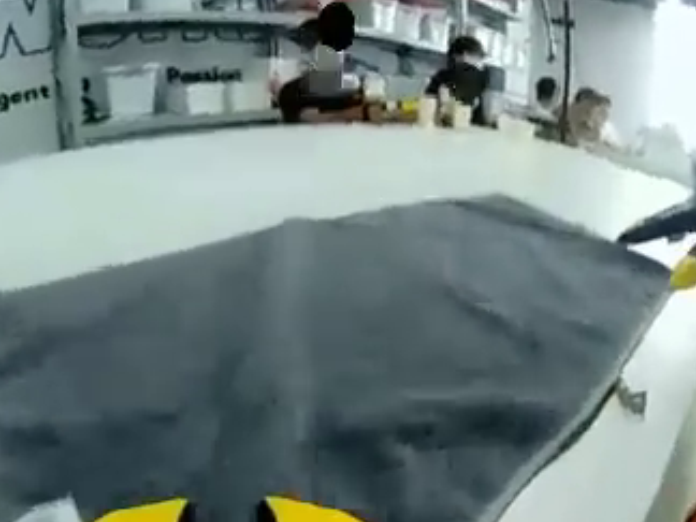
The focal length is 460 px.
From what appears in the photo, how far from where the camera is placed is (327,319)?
28.9 cm

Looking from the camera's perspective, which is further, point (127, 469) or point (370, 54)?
point (370, 54)

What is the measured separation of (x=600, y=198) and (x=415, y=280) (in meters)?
0.679

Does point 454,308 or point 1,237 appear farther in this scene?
point 1,237

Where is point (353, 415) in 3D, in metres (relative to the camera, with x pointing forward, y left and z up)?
(0.210, -0.005, -0.073)

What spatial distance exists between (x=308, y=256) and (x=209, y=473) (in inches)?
9.12

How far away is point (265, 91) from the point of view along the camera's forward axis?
100.50 inches

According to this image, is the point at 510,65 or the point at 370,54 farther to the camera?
the point at 510,65

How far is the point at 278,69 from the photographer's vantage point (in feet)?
8.259

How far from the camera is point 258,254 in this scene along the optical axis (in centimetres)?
37.2

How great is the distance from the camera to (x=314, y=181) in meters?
0.658

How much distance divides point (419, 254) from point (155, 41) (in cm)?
277.0

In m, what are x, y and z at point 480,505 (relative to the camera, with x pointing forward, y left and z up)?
(0.169, -0.062, -0.099)

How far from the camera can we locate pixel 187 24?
2571 millimetres

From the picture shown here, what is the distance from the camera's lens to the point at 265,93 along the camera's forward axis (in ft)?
8.397

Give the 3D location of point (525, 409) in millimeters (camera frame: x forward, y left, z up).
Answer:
(226, -100, -75)

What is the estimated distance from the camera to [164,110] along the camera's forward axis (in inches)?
97.42

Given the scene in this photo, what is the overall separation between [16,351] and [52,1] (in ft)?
8.950

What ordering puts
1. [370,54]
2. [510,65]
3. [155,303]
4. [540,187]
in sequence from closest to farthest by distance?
[155,303] → [540,187] → [370,54] → [510,65]

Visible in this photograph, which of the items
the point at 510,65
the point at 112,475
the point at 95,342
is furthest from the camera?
the point at 510,65

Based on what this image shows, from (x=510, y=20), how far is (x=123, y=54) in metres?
4.095

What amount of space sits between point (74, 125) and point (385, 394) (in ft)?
7.144

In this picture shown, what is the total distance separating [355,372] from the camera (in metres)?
0.241
